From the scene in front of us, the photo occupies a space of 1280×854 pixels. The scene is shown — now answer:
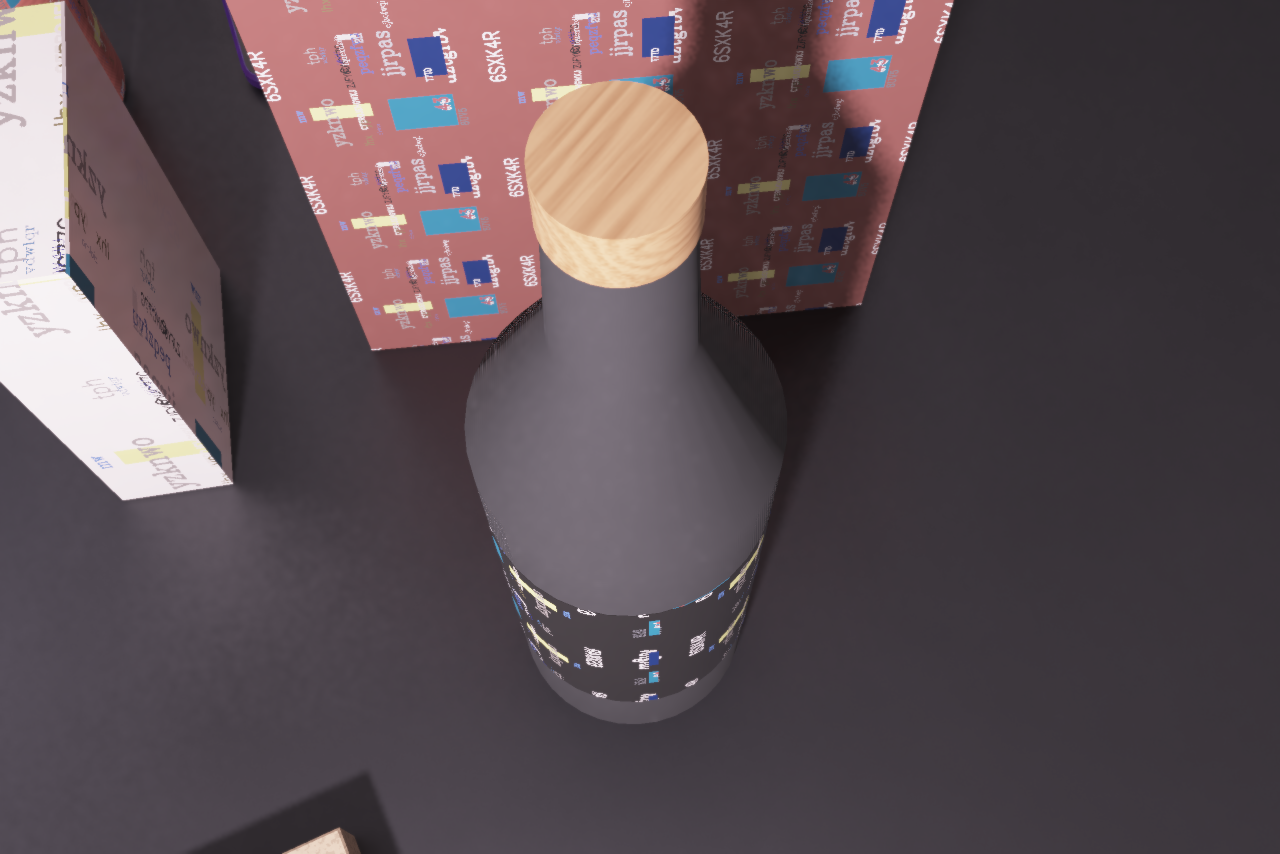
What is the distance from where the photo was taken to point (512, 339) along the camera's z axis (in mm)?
324

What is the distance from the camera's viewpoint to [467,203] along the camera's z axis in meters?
0.465

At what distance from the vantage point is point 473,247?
1.613ft

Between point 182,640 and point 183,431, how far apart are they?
8.0 cm

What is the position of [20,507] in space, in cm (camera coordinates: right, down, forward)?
(-22.5, 2.9, 53.6)

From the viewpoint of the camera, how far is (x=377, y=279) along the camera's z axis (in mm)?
506

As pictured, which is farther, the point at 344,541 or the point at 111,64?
the point at 111,64

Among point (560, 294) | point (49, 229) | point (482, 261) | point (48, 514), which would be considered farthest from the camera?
point (48, 514)

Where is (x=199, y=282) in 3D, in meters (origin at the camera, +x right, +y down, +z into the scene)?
(-0.159, -0.052, 0.533)

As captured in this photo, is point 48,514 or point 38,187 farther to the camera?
point 48,514

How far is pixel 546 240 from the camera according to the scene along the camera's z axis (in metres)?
0.247

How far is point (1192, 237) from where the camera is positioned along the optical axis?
1.885 feet

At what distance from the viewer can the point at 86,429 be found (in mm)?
475

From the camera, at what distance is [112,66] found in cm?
58.2

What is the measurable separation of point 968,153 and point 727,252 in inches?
5.31

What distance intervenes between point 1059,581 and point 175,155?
37.8cm

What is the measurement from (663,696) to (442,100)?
19.6 cm

